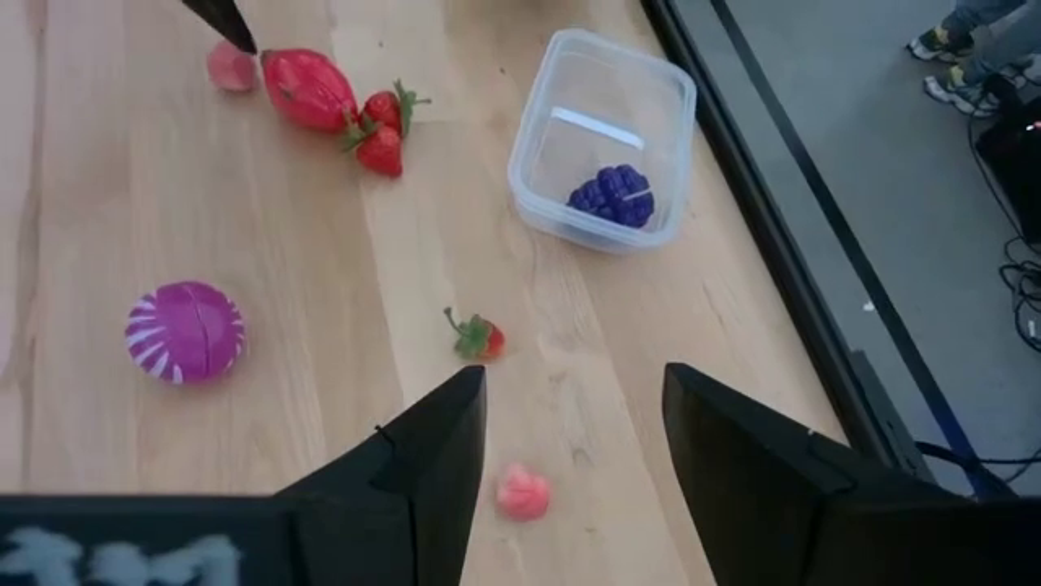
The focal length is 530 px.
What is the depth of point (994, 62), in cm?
206.1
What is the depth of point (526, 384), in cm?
34.0
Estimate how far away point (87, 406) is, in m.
0.280
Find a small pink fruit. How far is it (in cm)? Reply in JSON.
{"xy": [521, 490], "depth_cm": 29.5}
